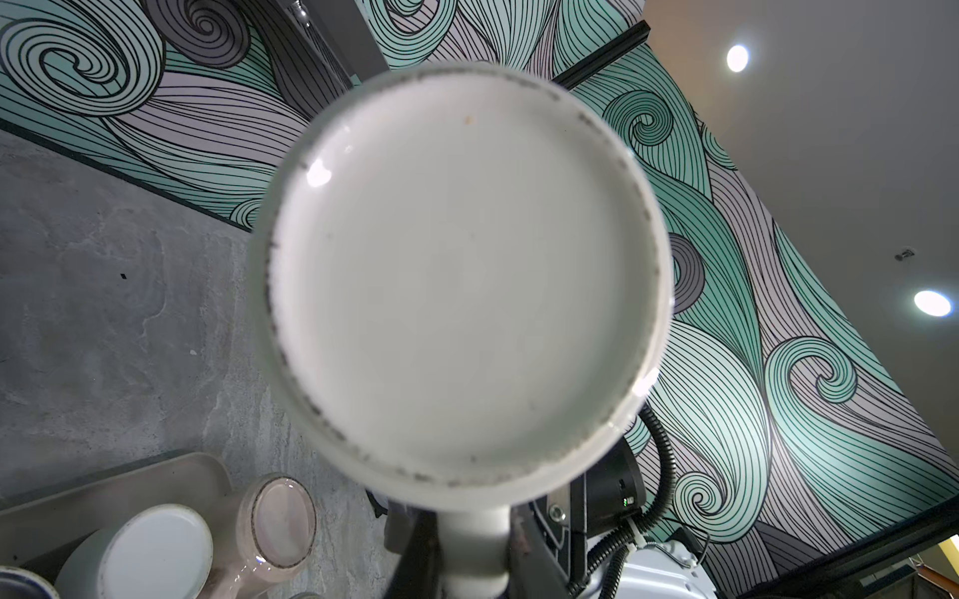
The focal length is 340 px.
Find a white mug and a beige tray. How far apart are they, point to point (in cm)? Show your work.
White mug: at (461, 260), depth ~ 5.6 cm
Beige tray: at (118, 495), depth ~ 29.9 cm
Difference in the image plane ~ 35.4 cm
Depth difference = 29.9 - 5.6 = 24.3 cm
Straight-line distance = sqrt(difference in the image plane**2 + depth difference**2) = sqrt(35.4**2 + 24.3**2) = 42.9 cm
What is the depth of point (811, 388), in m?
0.646
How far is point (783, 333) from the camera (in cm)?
66.5
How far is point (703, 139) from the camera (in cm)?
73.6
